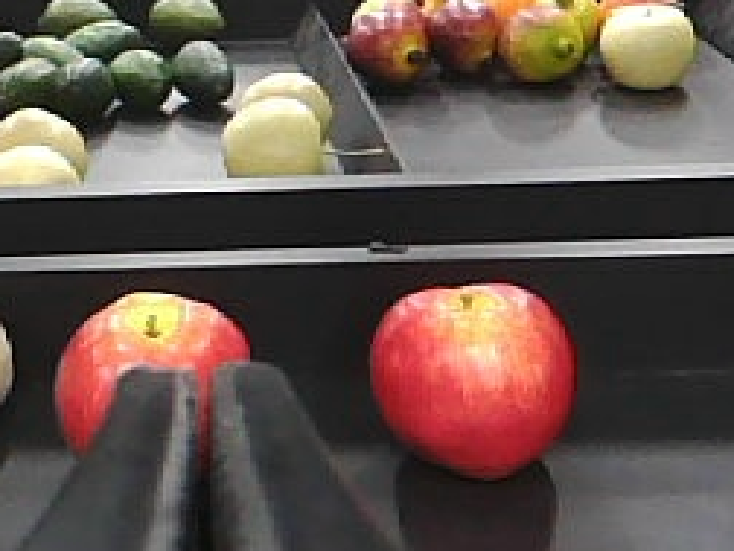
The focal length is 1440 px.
Q1. Do you know how wide the apple seen at (473, 362) is? (in cm) No need to be exact.
A1. 10 centimeters.

Q2. How far back from the lens is the apple seen at (473, 362)? (in cm) No need to be exact.
A2. 67 centimeters.

